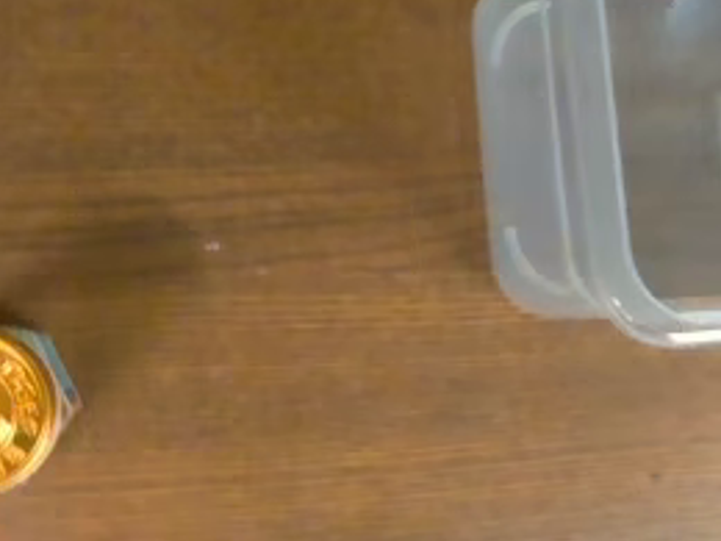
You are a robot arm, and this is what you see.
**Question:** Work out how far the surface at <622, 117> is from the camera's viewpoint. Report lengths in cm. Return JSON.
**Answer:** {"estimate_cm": 30.5}

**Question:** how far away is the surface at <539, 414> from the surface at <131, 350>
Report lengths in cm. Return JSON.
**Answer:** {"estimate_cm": 12.9}

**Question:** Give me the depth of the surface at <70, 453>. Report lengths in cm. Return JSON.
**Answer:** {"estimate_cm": 26.3}

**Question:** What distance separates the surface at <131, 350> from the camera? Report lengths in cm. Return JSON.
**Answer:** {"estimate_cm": 26.8}

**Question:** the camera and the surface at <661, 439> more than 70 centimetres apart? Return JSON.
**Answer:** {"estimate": false}

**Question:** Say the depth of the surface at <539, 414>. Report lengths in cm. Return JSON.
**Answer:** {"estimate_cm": 29.1}

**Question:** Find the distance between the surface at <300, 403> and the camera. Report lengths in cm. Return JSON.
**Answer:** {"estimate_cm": 27.6}

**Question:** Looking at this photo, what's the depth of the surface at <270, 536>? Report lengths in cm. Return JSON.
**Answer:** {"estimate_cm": 27.1}

